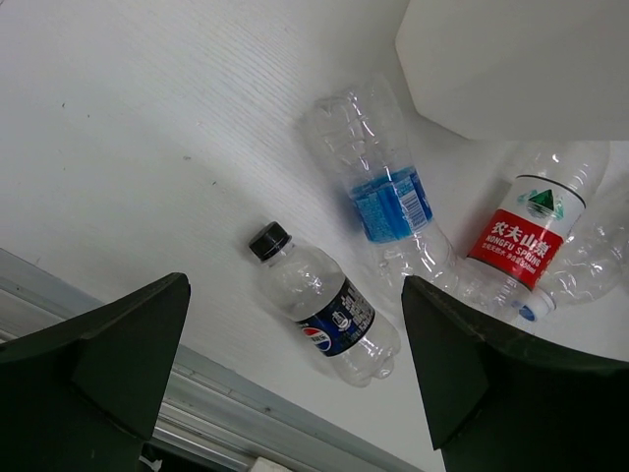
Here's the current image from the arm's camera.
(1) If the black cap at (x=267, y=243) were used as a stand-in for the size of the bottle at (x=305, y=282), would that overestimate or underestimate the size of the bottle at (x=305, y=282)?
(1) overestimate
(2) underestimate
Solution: 2
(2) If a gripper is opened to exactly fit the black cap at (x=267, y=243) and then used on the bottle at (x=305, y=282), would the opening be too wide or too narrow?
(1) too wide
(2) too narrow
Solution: 2
